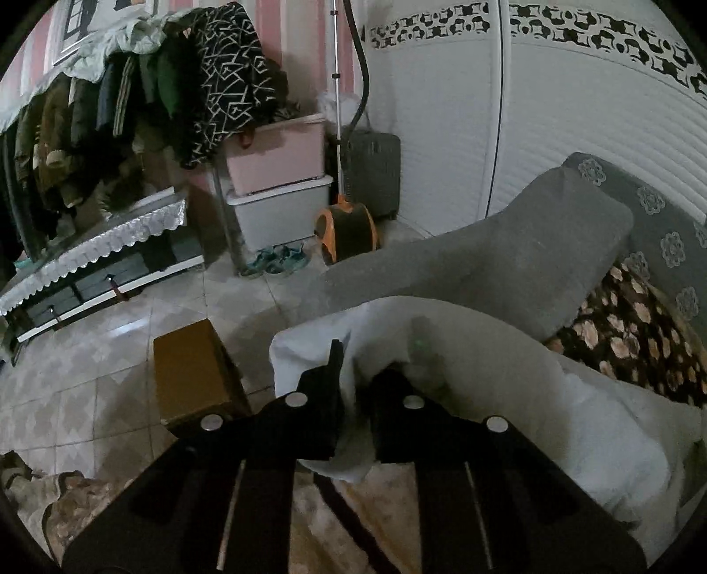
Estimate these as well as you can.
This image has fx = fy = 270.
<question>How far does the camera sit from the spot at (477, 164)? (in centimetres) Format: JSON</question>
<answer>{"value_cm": 105.3}</answer>
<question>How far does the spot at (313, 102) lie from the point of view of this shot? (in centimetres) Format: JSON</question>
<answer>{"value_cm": 156.0}</answer>
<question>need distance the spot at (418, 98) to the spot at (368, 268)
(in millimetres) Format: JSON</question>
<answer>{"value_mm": 1284}</answer>
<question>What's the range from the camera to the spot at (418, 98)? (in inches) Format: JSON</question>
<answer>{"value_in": 45.6}</answer>
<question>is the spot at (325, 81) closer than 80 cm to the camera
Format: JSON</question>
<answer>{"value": false}</answer>
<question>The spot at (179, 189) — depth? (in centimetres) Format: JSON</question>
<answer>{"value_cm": 138.1}</answer>
